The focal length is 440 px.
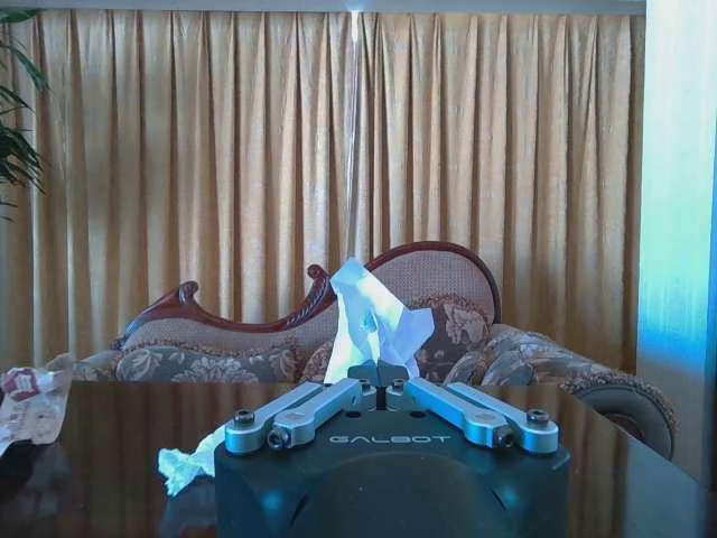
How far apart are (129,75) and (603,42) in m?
2.668

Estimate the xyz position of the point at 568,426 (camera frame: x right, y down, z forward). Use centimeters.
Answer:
(28.4, 20.5, 57.5)

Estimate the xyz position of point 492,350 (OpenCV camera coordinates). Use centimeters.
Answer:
(50.4, 28.6, 159.1)

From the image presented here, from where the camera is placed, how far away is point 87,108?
2.414 meters

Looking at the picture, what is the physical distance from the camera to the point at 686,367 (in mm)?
1765

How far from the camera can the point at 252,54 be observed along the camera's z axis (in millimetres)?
2412

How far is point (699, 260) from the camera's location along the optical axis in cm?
169.8

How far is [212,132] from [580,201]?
6.970 ft

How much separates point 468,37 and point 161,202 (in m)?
1.960

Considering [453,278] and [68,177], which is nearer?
[453,278]

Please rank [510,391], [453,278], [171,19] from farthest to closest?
[171,19]
[453,278]
[510,391]

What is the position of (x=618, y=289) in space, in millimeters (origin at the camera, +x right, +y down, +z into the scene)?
(1505, 103, 2469)

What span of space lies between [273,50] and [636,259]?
2.333 metres

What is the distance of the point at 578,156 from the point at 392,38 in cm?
125.2

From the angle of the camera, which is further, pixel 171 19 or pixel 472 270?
pixel 171 19

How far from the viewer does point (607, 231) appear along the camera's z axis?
248.4 cm

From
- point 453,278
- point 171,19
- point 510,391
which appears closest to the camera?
point 510,391

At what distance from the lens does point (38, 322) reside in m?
2.432

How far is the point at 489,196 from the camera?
2477 millimetres

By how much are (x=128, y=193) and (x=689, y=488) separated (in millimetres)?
2653

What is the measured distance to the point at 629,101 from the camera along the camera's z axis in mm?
2439

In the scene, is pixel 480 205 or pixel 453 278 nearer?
pixel 453 278

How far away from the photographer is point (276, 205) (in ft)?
8.059
